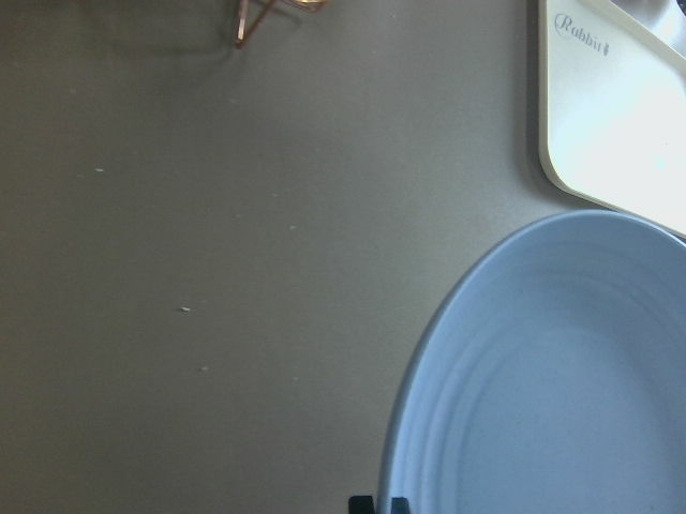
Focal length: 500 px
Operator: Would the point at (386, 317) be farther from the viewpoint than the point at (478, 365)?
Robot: Yep
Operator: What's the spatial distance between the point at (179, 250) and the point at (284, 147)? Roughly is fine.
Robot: About 9 centimetres
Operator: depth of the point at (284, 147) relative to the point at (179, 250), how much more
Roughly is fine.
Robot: About 4 centimetres
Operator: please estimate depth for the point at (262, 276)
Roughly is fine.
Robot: About 28 centimetres
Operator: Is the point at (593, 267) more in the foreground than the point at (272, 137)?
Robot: Yep
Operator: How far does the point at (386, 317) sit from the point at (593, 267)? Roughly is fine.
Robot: About 14 centimetres
